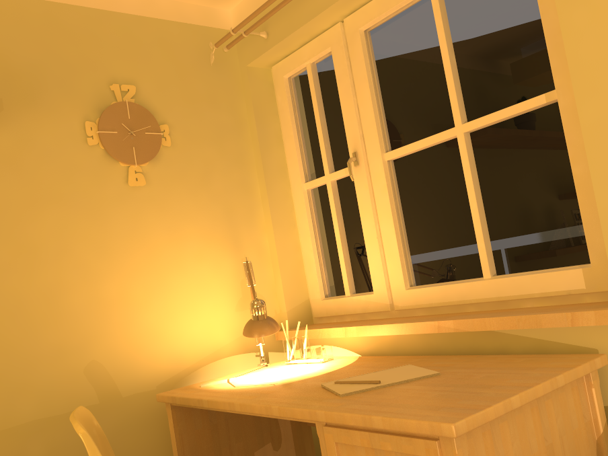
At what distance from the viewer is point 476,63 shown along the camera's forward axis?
206 cm

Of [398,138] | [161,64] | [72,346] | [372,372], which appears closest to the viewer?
[372,372]

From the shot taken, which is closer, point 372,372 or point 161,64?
point 372,372

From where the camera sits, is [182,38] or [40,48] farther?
[182,38]

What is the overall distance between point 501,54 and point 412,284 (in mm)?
908

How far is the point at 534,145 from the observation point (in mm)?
1913

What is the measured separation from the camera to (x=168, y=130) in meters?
2.59

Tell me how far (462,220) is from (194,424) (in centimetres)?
126

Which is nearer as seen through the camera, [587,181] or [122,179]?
[587,181]

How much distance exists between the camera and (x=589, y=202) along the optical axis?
1.76 metres

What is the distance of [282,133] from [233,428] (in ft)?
4.55

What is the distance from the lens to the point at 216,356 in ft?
8.36

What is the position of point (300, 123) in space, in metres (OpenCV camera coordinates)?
(-0.01, -0.49, 2.81)

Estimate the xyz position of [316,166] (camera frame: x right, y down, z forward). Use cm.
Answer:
(6, -28, 275)

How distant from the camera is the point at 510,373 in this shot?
1.55m

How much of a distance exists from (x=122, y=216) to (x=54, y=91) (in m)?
0.54

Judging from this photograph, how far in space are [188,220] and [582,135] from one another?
5.16 ft

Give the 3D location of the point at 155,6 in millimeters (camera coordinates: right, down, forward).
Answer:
(-660, -982, 2663)

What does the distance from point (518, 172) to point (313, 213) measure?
3.50 ft

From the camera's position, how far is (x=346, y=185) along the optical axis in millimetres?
2600

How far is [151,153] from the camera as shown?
2506 millimetres

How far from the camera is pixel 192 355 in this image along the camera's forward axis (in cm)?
248

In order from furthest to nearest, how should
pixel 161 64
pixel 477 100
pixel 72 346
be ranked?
1. pixel 161 64
2. pixel 72 346
3. pixel 477 100
